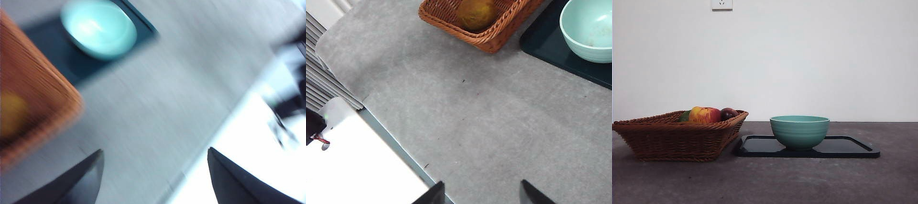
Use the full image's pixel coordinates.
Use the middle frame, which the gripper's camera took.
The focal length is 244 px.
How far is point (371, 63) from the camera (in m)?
0.535
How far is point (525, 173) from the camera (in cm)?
31.7
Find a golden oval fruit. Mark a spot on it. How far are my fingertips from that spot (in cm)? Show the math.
Where the fingertips would meet: pixel (482, 189), depth ≈ 12.3 cm
Golden oval fruit: pixel (477, 12), depth ≈ 42.5 cm
Forward = object depth - fingertip depth = 42.5 - 12.3 = 30.2 cm
Right of the fingertips ≈ -0.8 cm
Down from the fingertips ≈ -23.2 cm
Straight-line distance = √(forward² + right² + down²) = √(30.2² + (-0.8)² + (-23.2)²) = 38.1 cm
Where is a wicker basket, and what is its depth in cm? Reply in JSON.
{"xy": [490, 37], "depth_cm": 36.7}
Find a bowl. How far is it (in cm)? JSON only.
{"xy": [607, 30], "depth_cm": 36.5}
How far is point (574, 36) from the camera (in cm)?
35.7
